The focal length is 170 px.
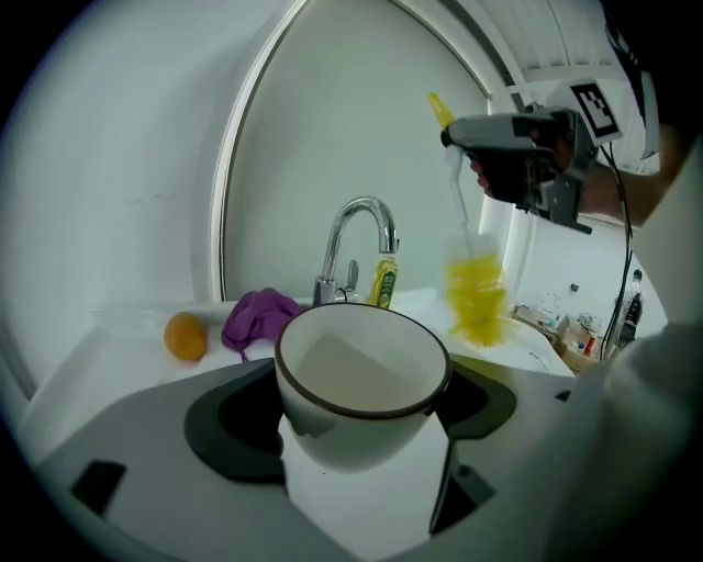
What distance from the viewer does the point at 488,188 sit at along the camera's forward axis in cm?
15.9

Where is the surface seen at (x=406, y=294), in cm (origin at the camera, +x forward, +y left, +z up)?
(55.5, -18.4, -5.6)

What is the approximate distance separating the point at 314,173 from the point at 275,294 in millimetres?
346

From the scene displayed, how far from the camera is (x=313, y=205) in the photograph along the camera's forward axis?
429mm

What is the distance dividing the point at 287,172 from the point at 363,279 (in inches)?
15.26

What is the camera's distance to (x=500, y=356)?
0.337 m

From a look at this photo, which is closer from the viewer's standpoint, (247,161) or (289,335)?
(289,335)

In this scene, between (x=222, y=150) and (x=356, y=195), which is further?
(x=356, y=195)

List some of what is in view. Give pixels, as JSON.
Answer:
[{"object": "yellow brush", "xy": [477, 295]}, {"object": "white cup", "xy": [361, 378]}]

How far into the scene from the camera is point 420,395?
0.206ft

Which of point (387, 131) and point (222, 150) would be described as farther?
point (387, 131)

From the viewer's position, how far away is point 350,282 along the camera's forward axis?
0.373 metres

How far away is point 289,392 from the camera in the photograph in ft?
0.204

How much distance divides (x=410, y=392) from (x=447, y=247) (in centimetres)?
76.6

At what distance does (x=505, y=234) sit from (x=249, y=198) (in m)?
1.412

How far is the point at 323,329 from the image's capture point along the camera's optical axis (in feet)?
0.301

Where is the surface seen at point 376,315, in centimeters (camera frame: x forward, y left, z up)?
(10.1, -1.4, -2.3)

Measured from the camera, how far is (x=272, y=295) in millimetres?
263
